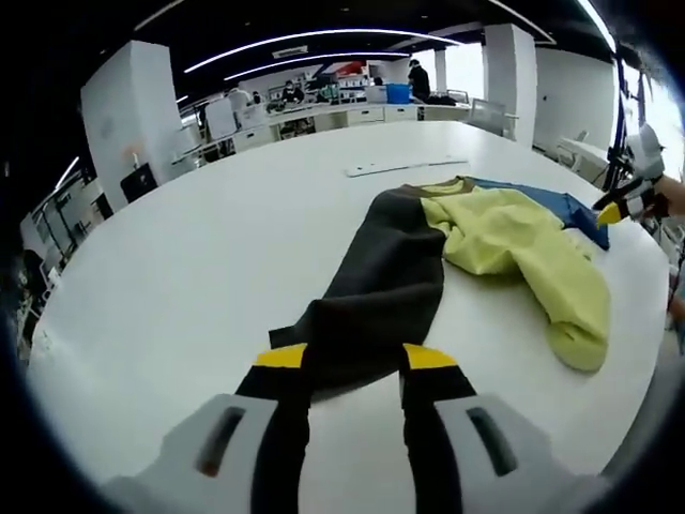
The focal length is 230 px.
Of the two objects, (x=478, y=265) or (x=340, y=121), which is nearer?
(x=478, y=265)

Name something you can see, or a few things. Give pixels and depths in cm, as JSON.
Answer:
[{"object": "garment", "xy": [450, 252], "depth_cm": 22.3}]

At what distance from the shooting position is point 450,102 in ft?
7.197

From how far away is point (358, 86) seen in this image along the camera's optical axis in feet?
14.094

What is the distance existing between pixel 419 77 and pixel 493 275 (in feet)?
12.961

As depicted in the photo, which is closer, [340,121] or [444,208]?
[444,208]

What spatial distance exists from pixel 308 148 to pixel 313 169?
0.727 feet

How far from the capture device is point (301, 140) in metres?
0.793

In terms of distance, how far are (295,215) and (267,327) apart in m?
0.212

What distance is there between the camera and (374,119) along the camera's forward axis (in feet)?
6.728

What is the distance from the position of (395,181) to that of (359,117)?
2035 millimetres

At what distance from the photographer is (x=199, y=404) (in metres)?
0.136

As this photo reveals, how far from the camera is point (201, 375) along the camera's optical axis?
0.160 meters

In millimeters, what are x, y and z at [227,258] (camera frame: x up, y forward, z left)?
(-8, 300, 186)

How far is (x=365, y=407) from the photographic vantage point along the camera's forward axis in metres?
0.137

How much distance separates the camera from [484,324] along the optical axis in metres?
0.172

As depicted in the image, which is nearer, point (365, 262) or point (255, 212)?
point (365, 262)

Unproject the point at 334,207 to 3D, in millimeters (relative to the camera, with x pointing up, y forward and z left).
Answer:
(76, 368, 30)
